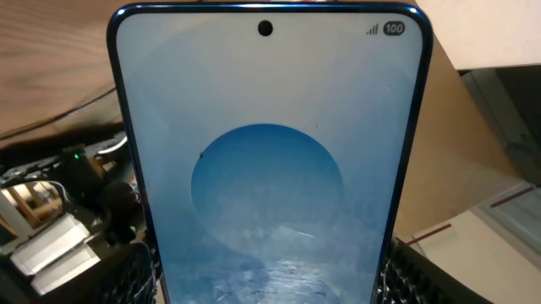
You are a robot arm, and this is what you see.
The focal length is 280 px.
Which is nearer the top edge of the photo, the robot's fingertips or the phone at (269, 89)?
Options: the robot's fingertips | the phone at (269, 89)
the phone at (269, 89)
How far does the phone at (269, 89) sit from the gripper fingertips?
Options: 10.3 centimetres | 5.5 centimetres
5.5 centimetres
